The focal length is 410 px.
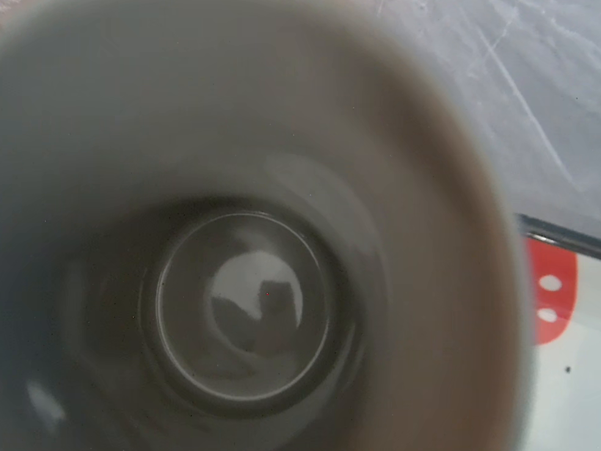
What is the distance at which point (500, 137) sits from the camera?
0.173m

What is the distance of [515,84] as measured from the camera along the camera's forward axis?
0.580 feet

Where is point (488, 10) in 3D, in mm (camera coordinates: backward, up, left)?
(-182, 77, -70)

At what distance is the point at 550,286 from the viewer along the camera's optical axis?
0.157m

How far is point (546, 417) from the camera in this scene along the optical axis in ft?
0.502

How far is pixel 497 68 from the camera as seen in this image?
7.00 inches

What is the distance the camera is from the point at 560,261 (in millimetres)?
152

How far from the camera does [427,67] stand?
177mm

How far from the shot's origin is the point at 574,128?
0.573ft

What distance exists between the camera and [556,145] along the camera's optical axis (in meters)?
0.173
